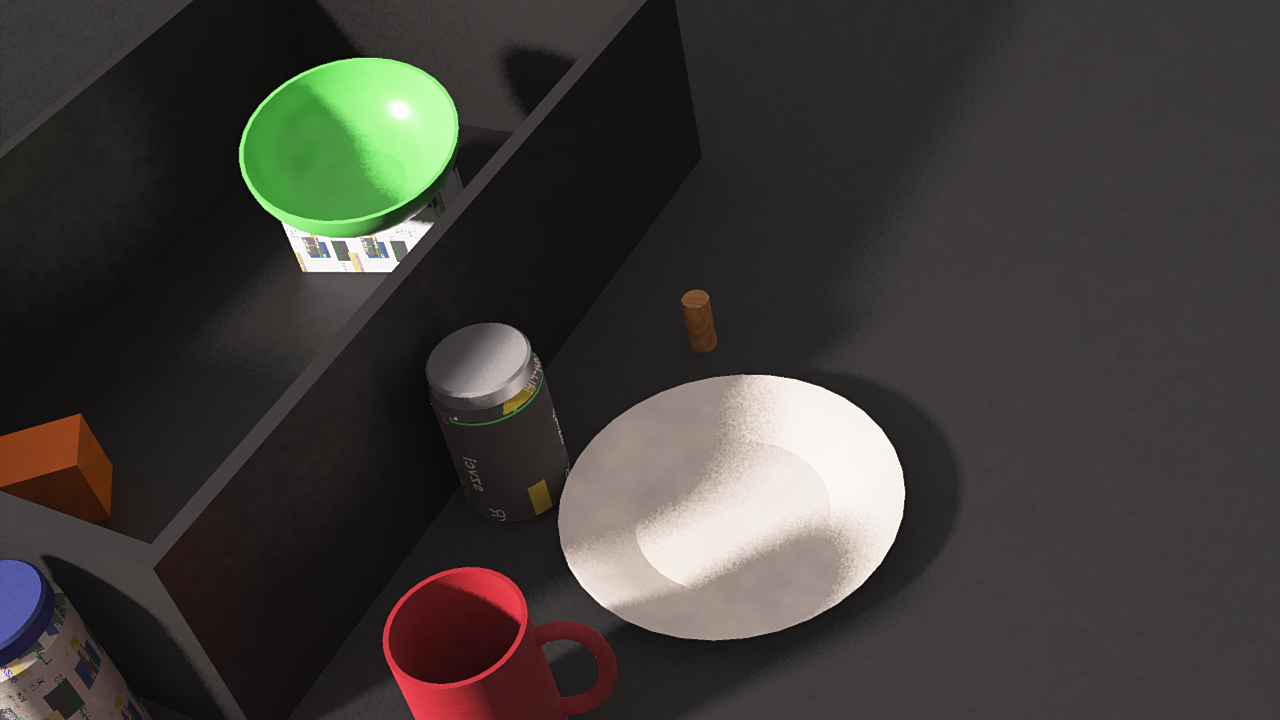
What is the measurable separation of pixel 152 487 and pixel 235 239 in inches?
11.05

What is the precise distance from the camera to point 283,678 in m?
0.87

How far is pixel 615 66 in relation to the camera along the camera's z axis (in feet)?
3.51

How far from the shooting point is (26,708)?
0.79 m

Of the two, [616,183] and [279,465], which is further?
[616,183]

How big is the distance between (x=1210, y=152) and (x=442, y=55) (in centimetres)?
62.9

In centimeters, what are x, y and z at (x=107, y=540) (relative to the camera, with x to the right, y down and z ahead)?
(-28.0, 9.5, 77.8)

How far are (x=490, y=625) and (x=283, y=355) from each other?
388mm

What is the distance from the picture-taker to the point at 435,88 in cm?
111.1

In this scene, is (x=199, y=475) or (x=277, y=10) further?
(x=277, y=10)

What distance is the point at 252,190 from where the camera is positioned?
1.06m

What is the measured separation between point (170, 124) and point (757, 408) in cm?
57.0

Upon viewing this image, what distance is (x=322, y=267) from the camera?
1.19 meters

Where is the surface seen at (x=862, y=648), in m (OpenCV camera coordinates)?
(0.128, 0.166, 0.852)

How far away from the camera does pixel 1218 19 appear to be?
49.05 inches

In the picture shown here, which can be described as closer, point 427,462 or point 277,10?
point 427,462

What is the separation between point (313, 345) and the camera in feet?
3.71
